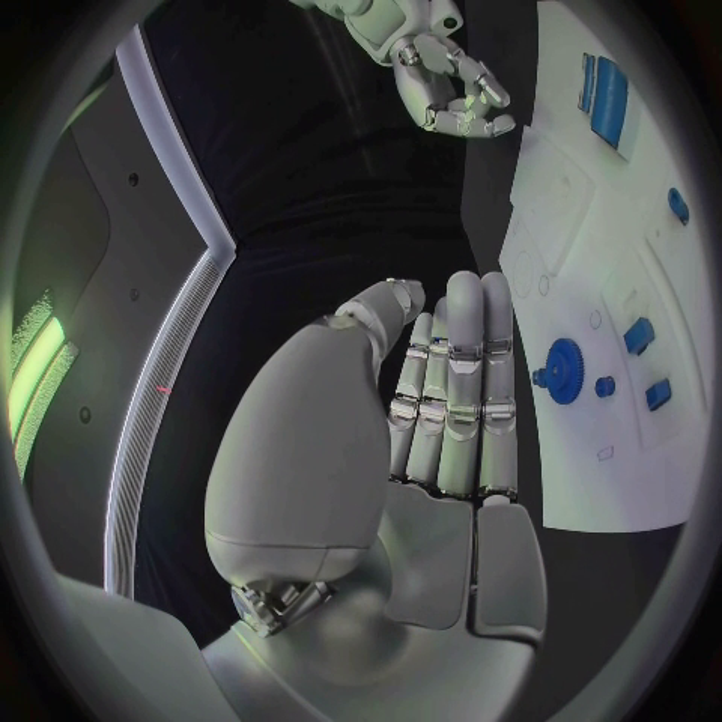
[request] Could you estimate how far pixel (205, 248) is from the camera (cm)?
[reply] 137.2 cm
[request] From this vantage point, how far off is pixel (227, 357) (cm)?
[reply] 111.6 cm
[request] Depth estimate for pixel (528, 297), please. Report lengths in cm.
[reply] 25.6 cm
[request] From where this photo was taken, how far away is pixel (182, 418) (cm)?
[reply] 106.1 cm
[request] What's the z-distance of pixel (214, 367) from the camera (cm)?
[reply] 112.4 cm
[request] So how far away from us is pixel (251, 360) in this picture (cm)?
[reply] 101.6 cm
[request] Give me the range from the camera to pixel (229, 200). Report lengths in cm.
[reply] 138.2 cm
[request] What is the direct line distance between pixel (214, 367) and pixel (229, 200) (cm)?
[reply] 124.3 cm
